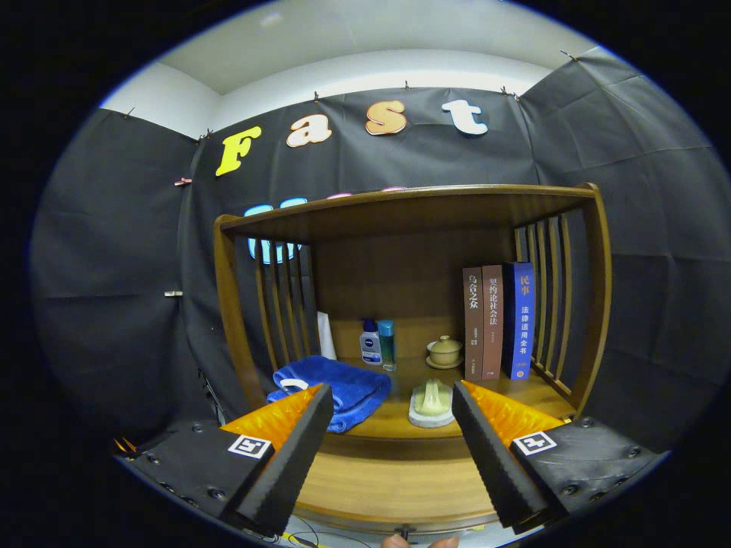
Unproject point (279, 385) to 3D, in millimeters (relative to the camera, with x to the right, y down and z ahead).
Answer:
(-159, 225, 387)

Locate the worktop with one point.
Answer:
(387, 480)

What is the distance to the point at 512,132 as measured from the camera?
0.841 m

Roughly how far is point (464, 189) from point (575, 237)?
2.329ft

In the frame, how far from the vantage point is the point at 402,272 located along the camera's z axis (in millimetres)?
625

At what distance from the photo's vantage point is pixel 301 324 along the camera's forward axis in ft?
1.885

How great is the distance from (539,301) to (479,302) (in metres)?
0.144

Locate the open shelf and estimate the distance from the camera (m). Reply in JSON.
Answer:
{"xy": [403, 201], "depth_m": 0.293}

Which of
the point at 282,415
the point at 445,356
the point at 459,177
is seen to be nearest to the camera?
the point at 282,415

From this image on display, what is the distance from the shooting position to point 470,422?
3.51 inches

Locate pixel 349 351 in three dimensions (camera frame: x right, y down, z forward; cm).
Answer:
(-4.7, 24.6, 66.7)

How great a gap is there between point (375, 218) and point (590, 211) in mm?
332

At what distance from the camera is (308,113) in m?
1.009

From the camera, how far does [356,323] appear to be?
0.657 metres

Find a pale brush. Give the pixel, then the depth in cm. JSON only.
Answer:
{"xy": [432, 402], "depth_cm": 32.4}

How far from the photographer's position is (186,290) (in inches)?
41.57

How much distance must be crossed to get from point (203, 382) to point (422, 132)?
1.845 metres

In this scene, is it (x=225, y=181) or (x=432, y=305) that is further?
(x=225, y=181)

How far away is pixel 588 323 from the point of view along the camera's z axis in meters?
0.239

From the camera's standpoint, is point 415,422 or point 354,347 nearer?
point 415,422
